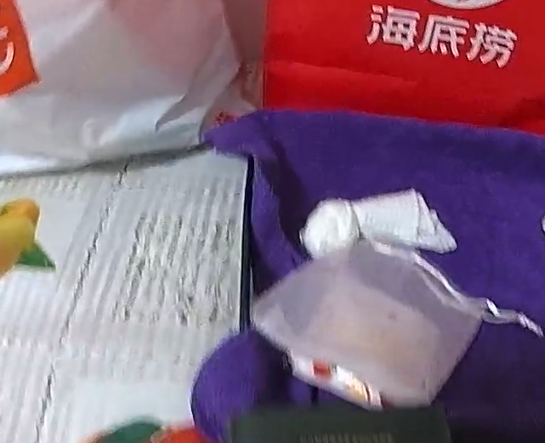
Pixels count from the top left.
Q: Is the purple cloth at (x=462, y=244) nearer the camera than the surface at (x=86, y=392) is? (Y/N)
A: N
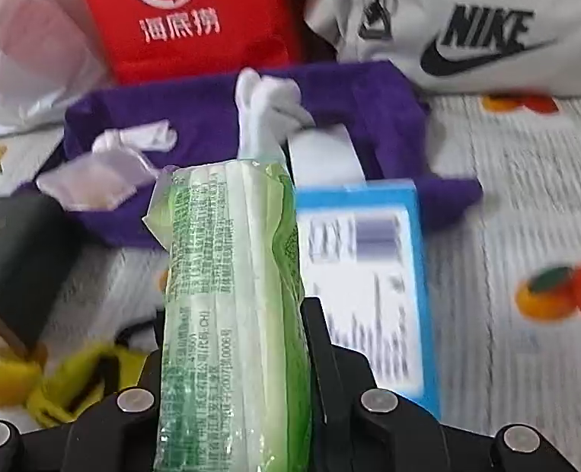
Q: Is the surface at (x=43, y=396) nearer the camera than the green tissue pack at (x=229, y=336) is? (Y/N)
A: N
